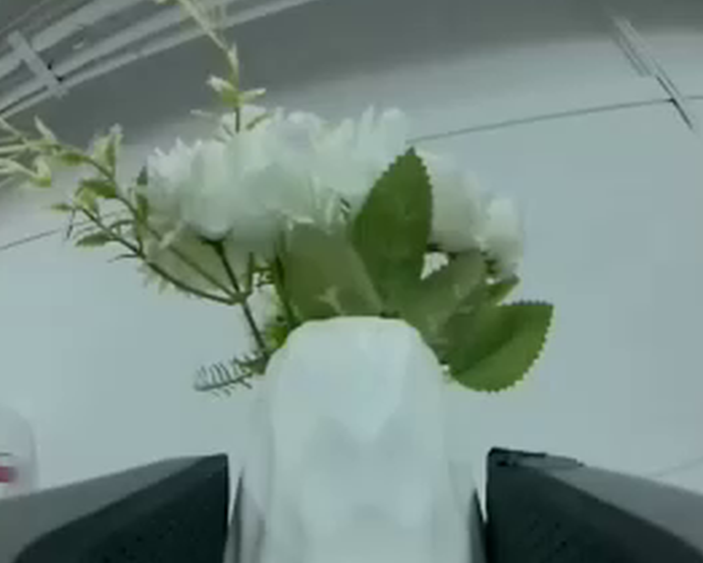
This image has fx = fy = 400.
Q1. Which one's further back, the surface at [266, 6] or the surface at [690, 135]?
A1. the surface at [266, 6]

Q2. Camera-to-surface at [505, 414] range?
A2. 1.05 metres

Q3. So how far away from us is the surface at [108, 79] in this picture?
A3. 2.60 metres

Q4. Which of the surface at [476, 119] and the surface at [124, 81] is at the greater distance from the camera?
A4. the surface at [124, 81]

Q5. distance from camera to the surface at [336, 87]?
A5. 1.89 metres

